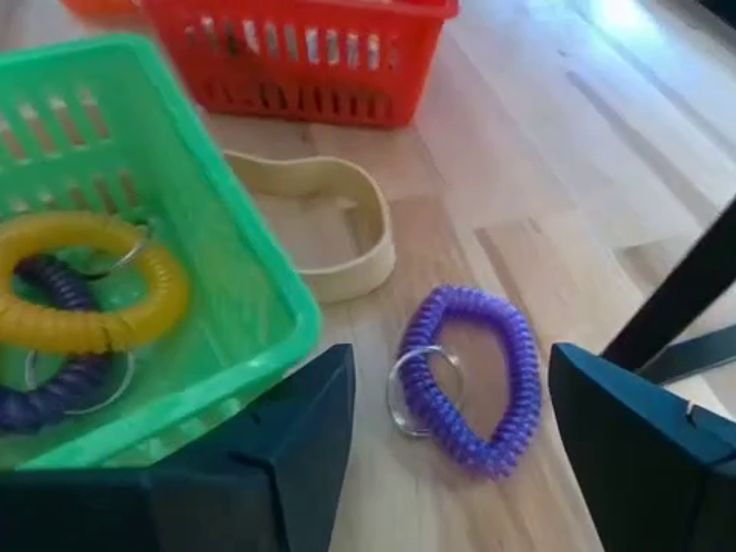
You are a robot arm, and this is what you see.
In the gripper frame, what is the left/right and up/down move toward the red basket @ column 307, row 60 in mm? Number only. Use signs: + is right and down. -> (-50, -66)
